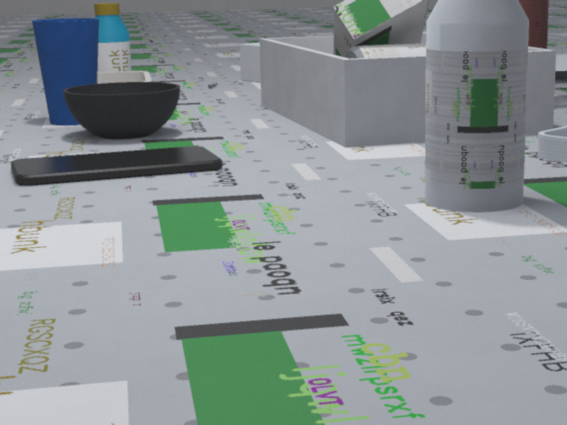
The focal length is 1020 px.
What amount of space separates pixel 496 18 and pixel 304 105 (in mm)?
392

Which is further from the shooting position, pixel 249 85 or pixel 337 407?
pixel 249 85

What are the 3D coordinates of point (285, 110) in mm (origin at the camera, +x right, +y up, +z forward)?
(2, 105, 1052)

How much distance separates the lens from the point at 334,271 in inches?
20.37

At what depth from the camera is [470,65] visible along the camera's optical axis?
0.61 m

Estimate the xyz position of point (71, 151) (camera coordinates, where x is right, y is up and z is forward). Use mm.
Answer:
(-183, 53, 883)

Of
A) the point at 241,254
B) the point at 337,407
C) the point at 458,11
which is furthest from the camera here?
the point at 458,11

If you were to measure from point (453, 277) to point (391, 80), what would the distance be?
395 mm

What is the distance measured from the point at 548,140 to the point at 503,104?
18.9 cm

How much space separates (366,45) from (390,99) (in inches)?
4.68

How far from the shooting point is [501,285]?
1.599ft

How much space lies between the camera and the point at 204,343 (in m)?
0.42

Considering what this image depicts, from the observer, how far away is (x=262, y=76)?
3.724 ft

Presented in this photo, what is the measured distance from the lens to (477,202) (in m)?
0.63

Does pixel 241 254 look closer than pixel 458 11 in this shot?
Yes

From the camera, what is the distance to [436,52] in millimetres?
625

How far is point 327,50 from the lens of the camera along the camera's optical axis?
45.34 inches
